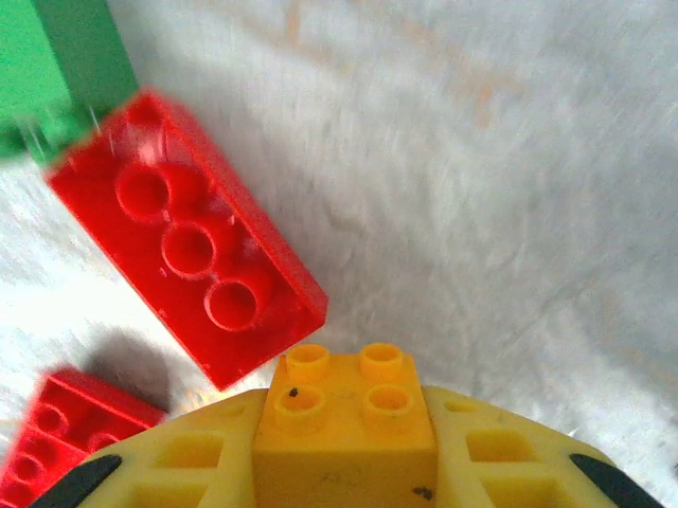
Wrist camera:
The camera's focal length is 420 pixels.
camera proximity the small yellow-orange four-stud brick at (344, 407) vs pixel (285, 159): The small yellow-orange four-stud brick at (344, 407).
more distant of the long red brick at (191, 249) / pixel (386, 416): The long red brick at (191, 249).
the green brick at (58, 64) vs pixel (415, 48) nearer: The green brick at (58, 64).
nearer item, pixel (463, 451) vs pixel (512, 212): Pixel (463, 451).
